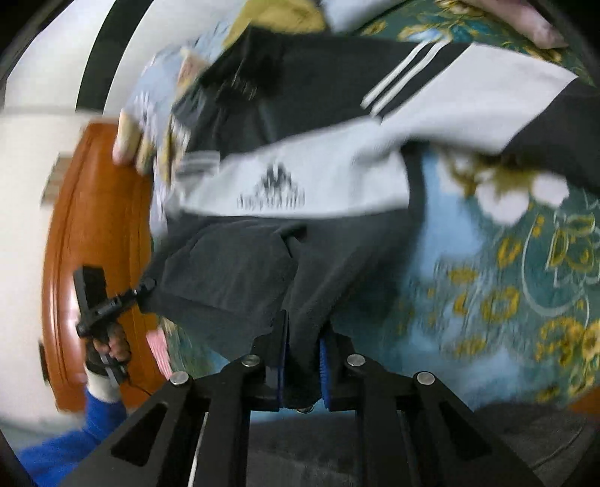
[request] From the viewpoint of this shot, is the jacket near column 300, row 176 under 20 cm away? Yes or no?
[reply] no
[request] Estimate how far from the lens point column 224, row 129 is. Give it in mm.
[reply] 383 mm
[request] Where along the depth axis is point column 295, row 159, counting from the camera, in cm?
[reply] 29.1 cm
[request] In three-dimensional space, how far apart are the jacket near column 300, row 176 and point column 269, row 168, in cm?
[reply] 7.1 cm
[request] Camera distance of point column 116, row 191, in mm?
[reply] 920 mm
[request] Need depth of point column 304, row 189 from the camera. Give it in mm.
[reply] 279 mm
